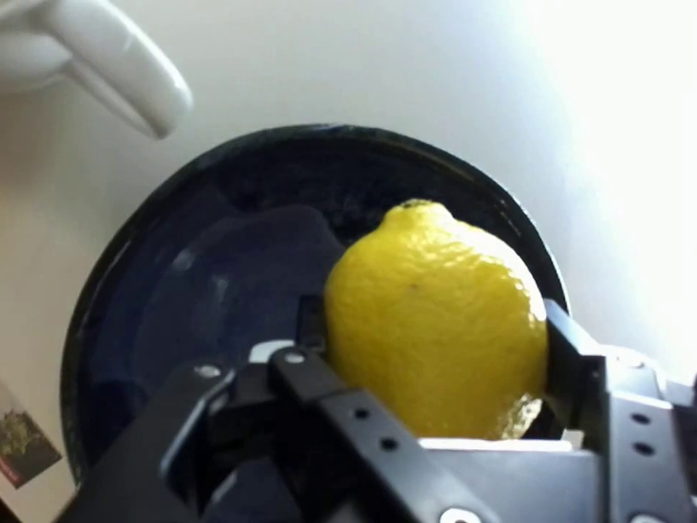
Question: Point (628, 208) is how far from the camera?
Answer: 30.4 centimeters from the camera.

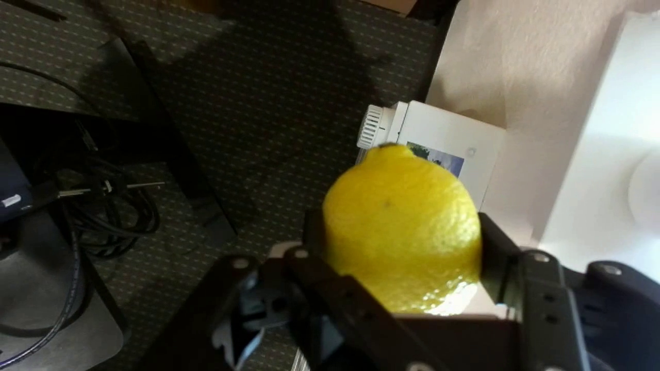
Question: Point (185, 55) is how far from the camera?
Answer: 107.1 centimeters from the camera.

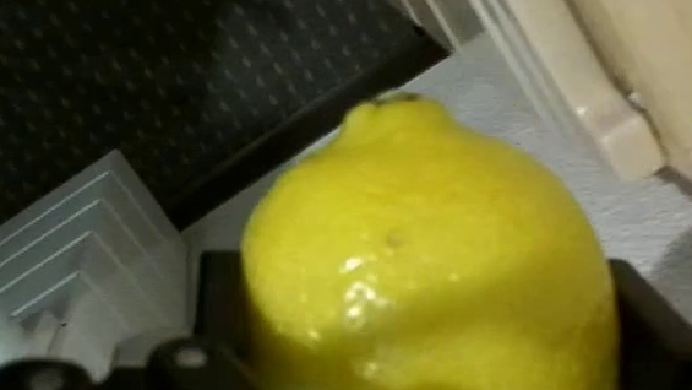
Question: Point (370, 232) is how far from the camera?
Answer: 13.8 centimeters from the camera.

